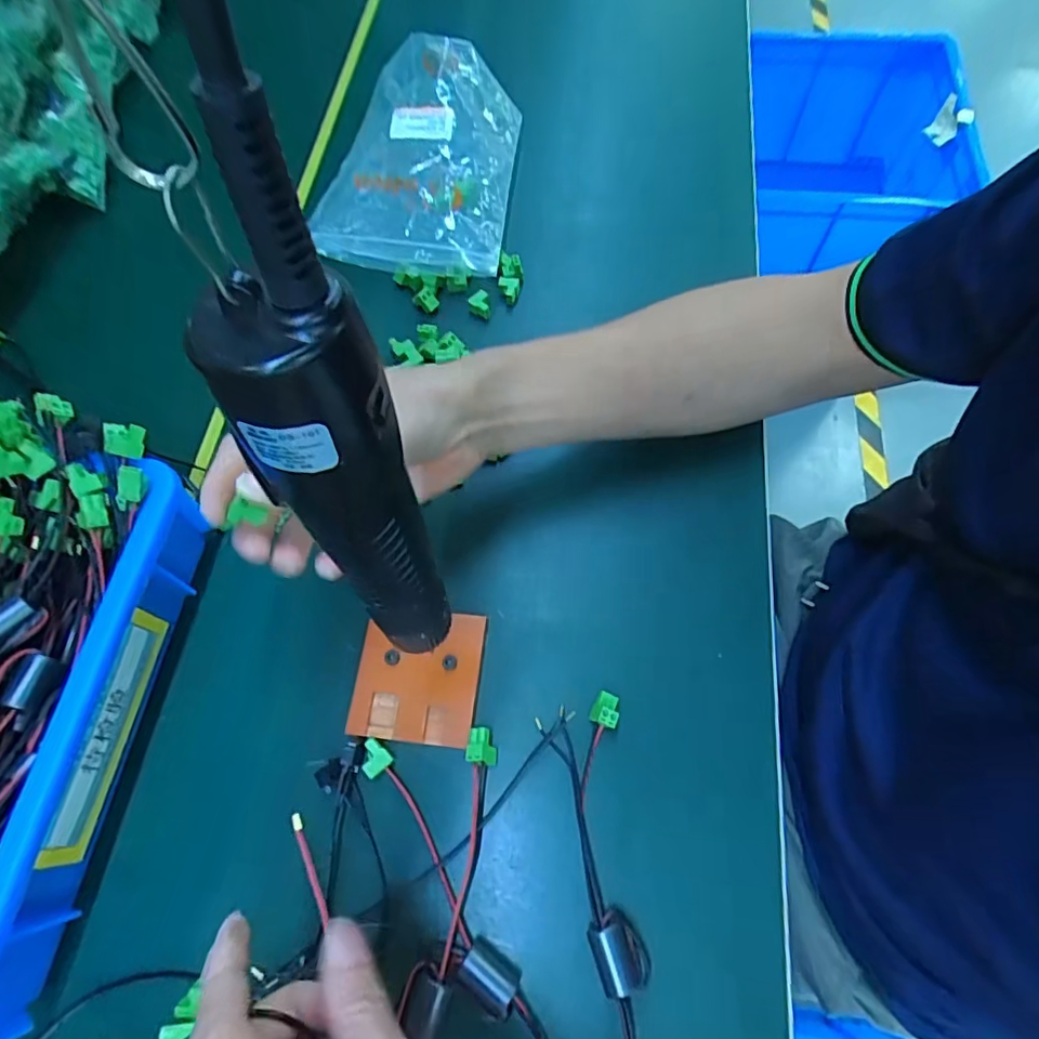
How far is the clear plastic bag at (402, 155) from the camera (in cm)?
50.6
